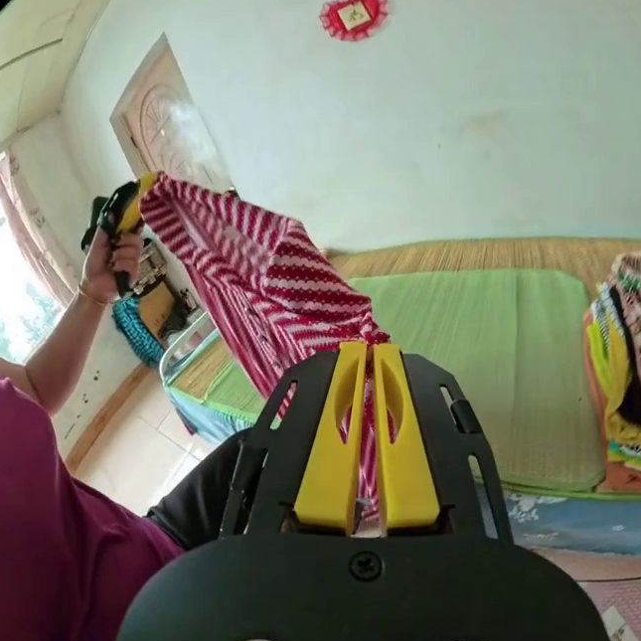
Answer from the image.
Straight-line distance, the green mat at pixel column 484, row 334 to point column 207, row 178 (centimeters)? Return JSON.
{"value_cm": 253.6}
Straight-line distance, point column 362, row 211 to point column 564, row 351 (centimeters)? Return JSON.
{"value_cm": 139.5}
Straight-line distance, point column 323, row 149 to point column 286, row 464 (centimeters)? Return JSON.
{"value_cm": 184.8}
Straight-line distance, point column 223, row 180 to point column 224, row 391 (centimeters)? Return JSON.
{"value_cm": 185.4}
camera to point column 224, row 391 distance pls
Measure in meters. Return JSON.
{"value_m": 1.207}
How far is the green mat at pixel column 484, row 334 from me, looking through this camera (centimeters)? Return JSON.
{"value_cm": 82.1}
